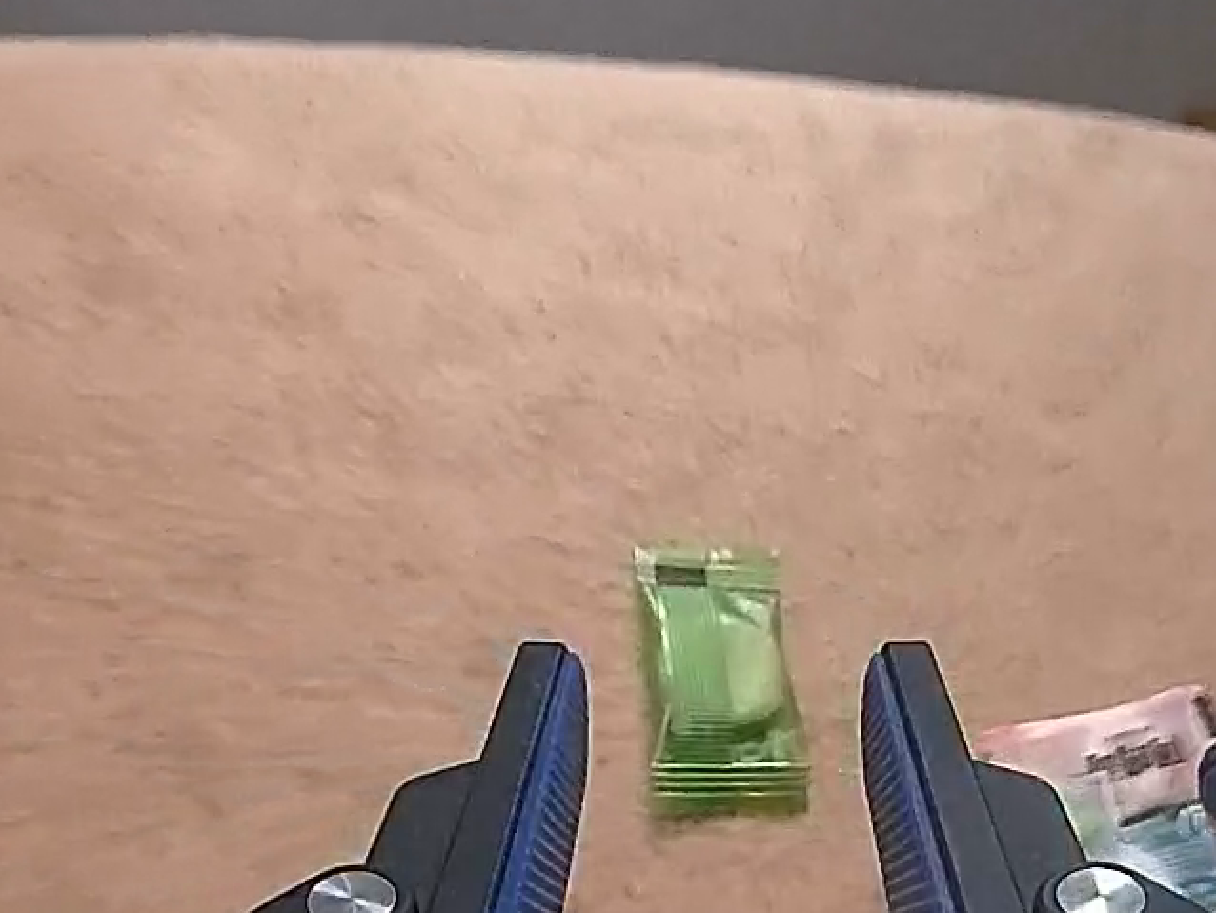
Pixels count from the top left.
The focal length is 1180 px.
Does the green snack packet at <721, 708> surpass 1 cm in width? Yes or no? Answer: Yes
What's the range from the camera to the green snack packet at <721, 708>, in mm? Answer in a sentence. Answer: Measured from the camera, the green snack packet at <721, 708> is 175 mm away.
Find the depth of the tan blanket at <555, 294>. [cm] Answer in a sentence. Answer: Seen from the camera, the tan blanket at <555, 294> lies at a depth of 23.2 cm.
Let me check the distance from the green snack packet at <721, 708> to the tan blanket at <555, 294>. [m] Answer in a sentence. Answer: The real-world distance between the green snack packet at <721, 708> and the tan blanket at <555, 294> is approximately 0.094 m.
